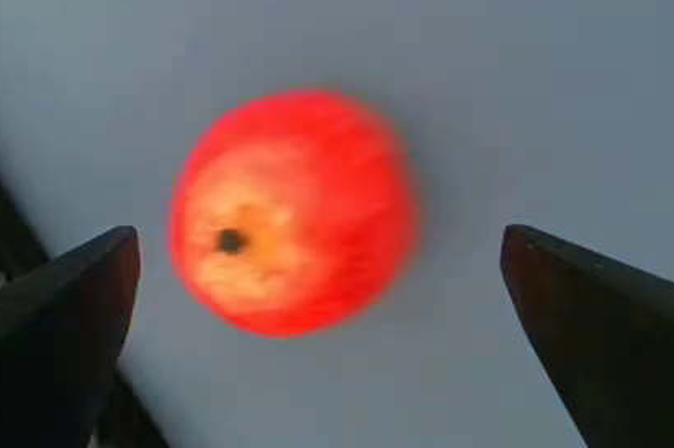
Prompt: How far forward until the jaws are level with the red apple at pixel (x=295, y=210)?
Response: About 39 millimeters along the axis.

